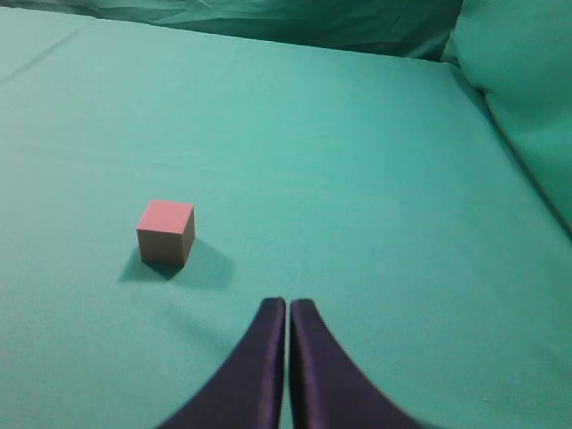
[request] Measure how much further back point (147,187) is relative to point (413,381).
[reply] 12 centimetres
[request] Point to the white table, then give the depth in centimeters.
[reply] I don't see a white table.
